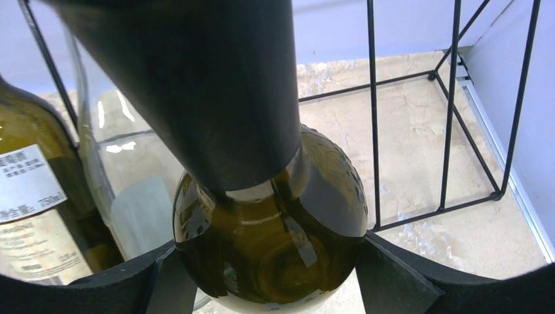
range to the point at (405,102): 0.415 m
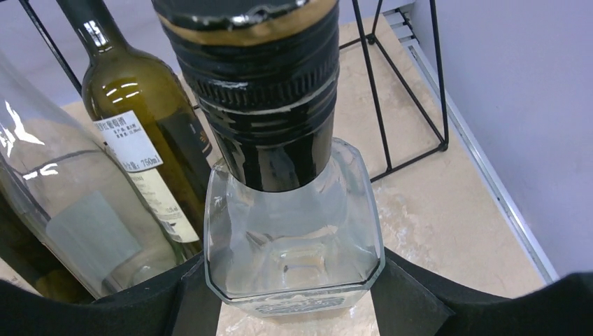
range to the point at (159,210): 0.259 m
